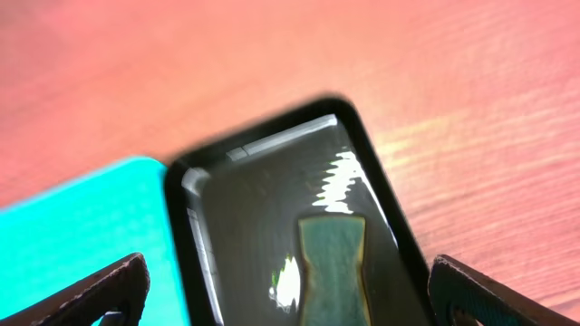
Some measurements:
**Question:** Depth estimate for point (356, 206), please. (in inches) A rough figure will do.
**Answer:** 11 inches

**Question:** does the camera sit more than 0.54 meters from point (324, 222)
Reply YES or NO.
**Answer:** NO

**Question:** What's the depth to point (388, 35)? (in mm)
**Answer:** 320 millimeters

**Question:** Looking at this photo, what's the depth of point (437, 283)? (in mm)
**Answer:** 91 millimeters

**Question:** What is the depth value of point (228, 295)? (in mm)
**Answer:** 270 millimeters

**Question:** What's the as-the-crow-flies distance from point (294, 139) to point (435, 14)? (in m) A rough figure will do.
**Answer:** 0.21 meters

